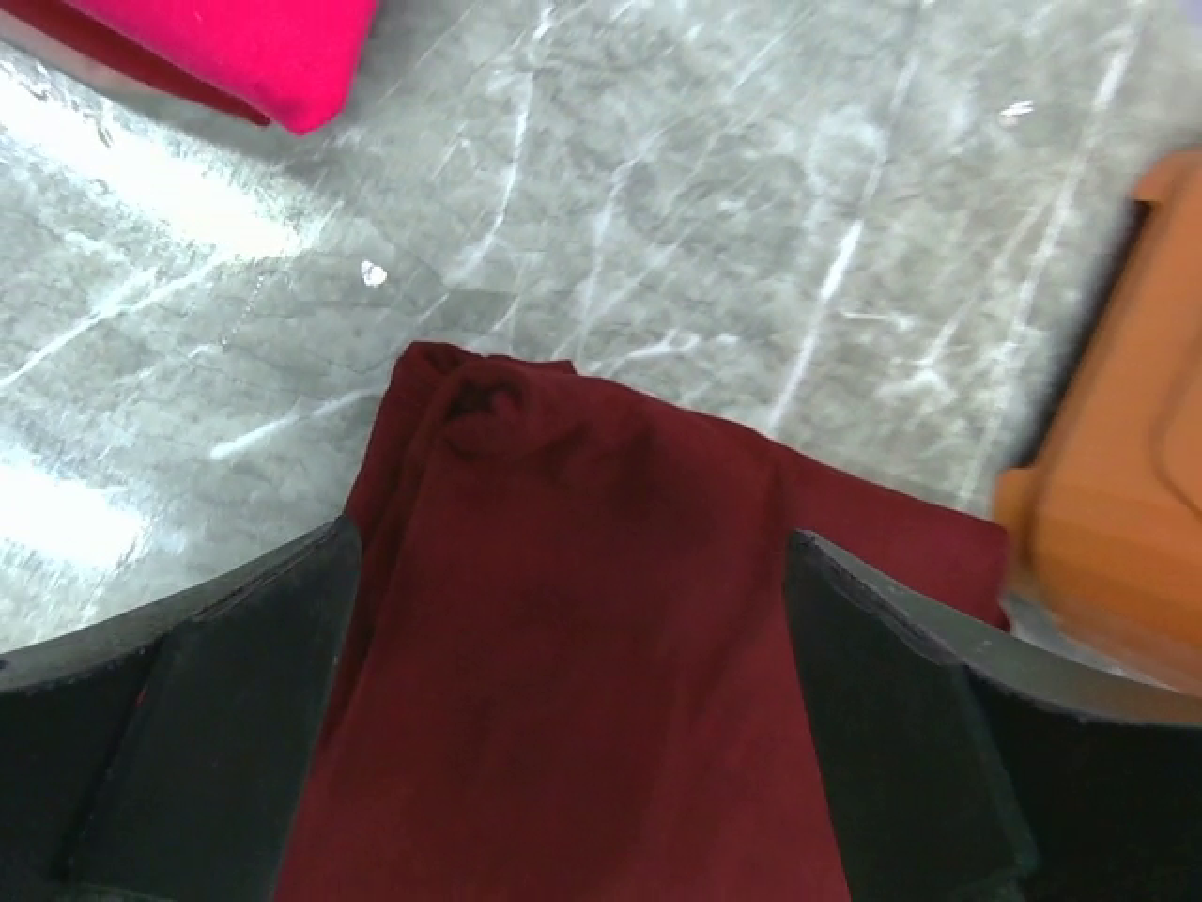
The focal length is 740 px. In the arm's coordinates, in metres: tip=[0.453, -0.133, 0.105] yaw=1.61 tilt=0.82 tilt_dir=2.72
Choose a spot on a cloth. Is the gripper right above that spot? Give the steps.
Cloth: pixel (566, 718)
Spot straight below the gripper: (472, 478)
Error right in the image ≈ 0.028 m
Error up in the image ≈ -0.080 m
Image right, in the arm's axes = (cos(yaw), sin(yaw)) = (cos(1.61), sin(1.61)) = (-0.039, 0.999)
Image up, in the arm's axes = (-sin(yaw), cos(yaw)) = (-0.999, -0.039)
Move = error right * image right + error up * image up = 0.028 * (-0.039, 0.999) + (-0.080) * (-0.999, -0.039) = (0.079, 0.031) m
New position = tip + move = (0.453, -0.133) + (0.079, 0.031) = (0.532, -0.102) m
Length of the move = sqrt(0.079^2 + 0.031^2) = 0.085 m
Lined up (within 0.02 m)? 0.085 >= 0.02, so no
